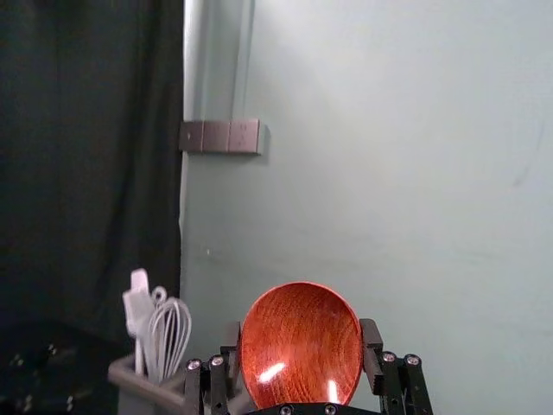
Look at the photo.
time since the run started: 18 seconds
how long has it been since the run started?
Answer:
18 seconds
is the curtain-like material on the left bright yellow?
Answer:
no, it's black.
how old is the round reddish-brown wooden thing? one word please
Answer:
unknown
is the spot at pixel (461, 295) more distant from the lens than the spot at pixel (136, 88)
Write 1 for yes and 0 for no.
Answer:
0
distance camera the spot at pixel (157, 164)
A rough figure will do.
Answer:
974 mm
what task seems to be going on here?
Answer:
holding a wooden bowl-like object
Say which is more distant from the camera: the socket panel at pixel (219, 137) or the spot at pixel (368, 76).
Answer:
the socket panel at pixel (219, 137)
